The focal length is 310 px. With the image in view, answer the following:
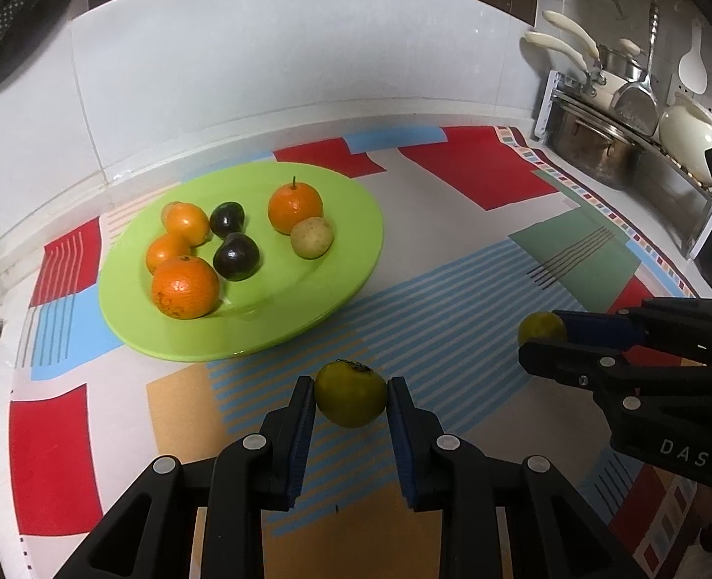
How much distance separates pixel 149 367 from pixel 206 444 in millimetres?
62

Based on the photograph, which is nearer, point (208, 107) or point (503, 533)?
point (503, 533)

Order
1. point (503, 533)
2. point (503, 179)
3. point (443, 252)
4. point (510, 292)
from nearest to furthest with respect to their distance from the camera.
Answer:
1. point (503, 533)
2. point (510, 292)
3. point (443, 252)
4. point (503, 179)

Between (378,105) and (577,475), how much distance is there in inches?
16.40

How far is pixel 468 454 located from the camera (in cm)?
6.7

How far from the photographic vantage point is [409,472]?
0.222ft

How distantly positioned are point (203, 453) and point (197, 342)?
57 mm

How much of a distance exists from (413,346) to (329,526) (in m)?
0.103

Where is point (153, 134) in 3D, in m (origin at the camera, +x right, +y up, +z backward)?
(-0.205, 0.163, -0.232)

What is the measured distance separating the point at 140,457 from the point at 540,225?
1.194 feet

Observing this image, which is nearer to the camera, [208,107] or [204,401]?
[204,401]

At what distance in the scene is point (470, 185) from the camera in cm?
30.2

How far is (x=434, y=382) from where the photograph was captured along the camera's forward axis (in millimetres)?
149

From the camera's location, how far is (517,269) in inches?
8.39

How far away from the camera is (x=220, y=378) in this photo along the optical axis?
145 millimetres

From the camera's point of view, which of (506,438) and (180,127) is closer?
(506,438)

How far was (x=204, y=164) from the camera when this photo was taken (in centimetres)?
27.4

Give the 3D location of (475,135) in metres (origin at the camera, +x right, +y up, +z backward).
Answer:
(0.184, 0.240, -0.404)

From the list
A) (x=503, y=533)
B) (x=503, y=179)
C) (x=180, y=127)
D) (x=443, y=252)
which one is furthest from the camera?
(x=503, y=179)

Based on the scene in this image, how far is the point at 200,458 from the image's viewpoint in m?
0.115

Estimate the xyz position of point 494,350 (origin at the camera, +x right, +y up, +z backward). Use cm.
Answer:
(8.1, -3.5, -16.3)

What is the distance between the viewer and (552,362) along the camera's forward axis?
0.114 m

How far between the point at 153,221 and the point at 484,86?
1.645 ft
